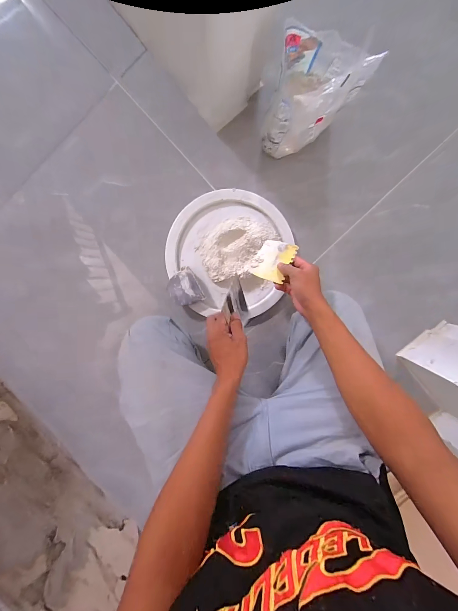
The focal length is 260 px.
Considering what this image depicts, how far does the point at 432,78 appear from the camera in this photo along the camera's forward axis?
1.918ft

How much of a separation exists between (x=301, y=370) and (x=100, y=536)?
622mm

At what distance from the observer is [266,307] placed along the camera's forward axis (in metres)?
0.626

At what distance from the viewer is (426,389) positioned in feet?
2.182

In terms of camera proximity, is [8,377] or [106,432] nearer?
[8,377]

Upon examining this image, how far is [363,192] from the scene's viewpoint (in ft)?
2.457

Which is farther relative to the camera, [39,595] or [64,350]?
[64,350]

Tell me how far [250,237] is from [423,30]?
1.871 feet

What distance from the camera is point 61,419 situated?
71.3cm

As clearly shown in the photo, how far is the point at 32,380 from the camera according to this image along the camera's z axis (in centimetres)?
67.6

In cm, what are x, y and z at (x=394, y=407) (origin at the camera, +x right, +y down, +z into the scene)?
(21.3, 13.2, 33.8)

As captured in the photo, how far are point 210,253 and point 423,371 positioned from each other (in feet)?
1.834

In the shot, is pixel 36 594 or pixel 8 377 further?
pixel 8 377

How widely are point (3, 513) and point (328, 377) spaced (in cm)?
68.0

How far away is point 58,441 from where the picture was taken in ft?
2.300

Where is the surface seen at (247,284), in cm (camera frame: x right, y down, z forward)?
(4.5, -5.3, 65.8)

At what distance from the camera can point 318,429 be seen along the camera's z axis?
0.431 m

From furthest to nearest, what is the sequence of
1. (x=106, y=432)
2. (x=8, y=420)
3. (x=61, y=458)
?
1. (x=106, y=432)
2. (x=61, y=458)
3. (x=8, y=420)

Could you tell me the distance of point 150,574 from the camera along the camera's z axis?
26.2cm

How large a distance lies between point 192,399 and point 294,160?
58.0 centimetres

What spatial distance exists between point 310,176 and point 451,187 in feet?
1.109

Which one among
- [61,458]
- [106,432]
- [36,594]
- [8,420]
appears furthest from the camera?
[106,432]

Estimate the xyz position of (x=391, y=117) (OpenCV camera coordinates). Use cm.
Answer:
(41.5, -48.1, 67.3)
